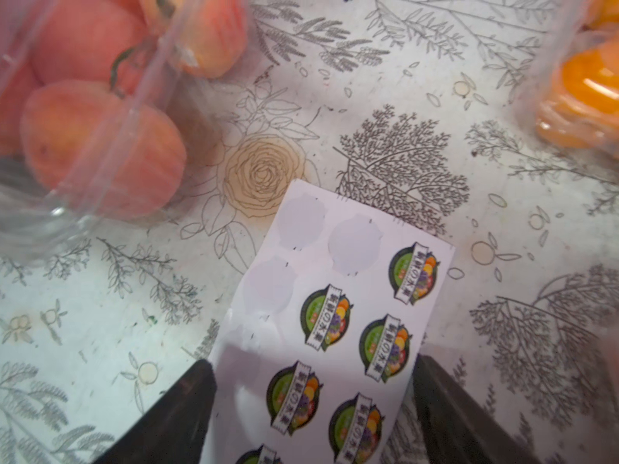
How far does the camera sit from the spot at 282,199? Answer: approximately 118 millimetres
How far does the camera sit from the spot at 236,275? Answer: approximately 113 millimetres
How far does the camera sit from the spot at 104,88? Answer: approximately 87 millimetres
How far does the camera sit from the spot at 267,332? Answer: approximately 107 millimetres
